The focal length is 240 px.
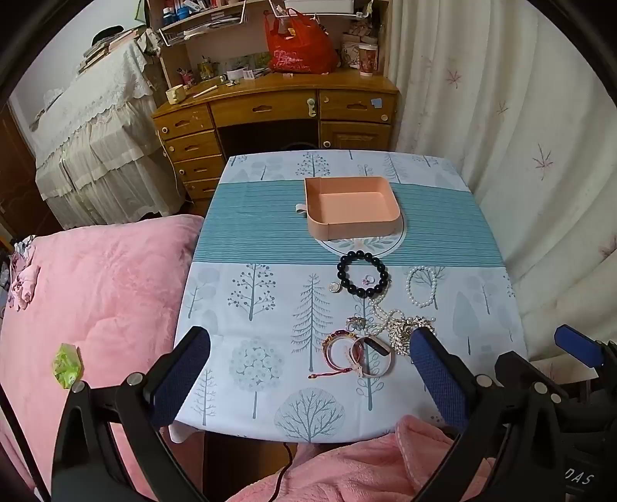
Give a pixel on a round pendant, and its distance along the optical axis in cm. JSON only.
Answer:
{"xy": [334, 287], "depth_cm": 39.6}

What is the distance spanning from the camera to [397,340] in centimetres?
34.1

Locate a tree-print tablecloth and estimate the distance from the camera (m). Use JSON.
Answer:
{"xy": [270, 294], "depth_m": 0.399}

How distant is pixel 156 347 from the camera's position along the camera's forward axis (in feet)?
1.64

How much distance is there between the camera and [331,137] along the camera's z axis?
1.01 m

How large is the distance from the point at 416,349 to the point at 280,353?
0.28 m

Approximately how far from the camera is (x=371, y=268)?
0.41 meters

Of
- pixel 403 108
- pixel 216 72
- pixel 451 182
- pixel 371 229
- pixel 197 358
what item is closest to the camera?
pixel 197 358

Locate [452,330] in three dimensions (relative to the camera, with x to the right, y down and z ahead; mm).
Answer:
(249, 117, 340)

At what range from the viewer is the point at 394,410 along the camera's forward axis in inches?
11.28

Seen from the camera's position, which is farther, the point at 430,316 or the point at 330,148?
the point at 330,148

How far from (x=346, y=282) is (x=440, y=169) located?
462 millimetres

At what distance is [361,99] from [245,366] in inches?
41.11

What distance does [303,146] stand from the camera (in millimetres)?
1295

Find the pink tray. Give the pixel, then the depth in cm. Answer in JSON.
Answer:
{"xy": [352, 207], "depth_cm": 49.0}

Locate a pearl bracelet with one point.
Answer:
[422, 287]

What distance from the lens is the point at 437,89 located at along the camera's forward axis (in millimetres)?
488

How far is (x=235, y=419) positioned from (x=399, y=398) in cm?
25.1

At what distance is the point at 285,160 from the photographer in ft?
1.95

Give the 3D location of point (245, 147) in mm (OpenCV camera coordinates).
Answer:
(-371, -687, 1270)

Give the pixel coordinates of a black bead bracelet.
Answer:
[363, 273]

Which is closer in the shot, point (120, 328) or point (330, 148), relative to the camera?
point (120, 328)
